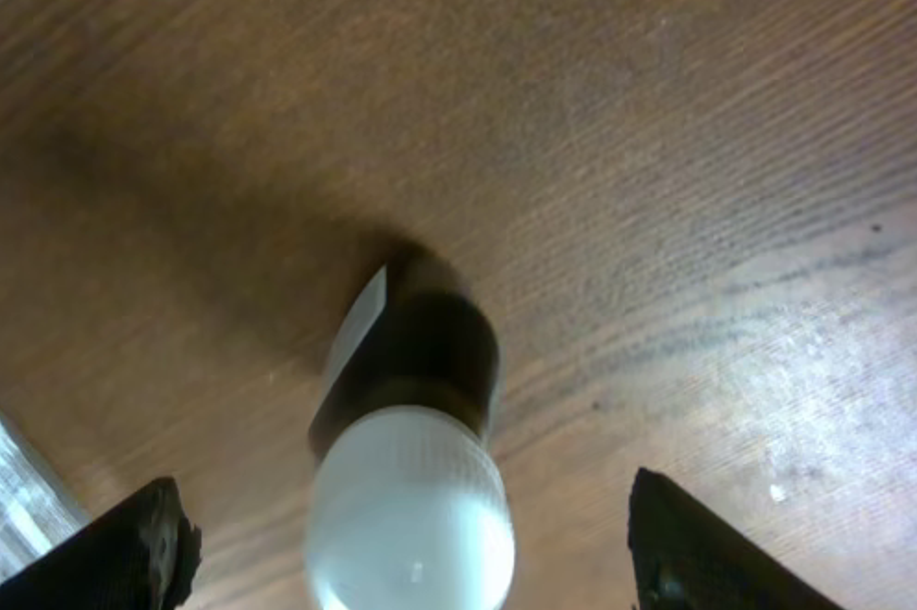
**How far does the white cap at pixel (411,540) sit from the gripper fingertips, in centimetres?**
about 1.5 cm

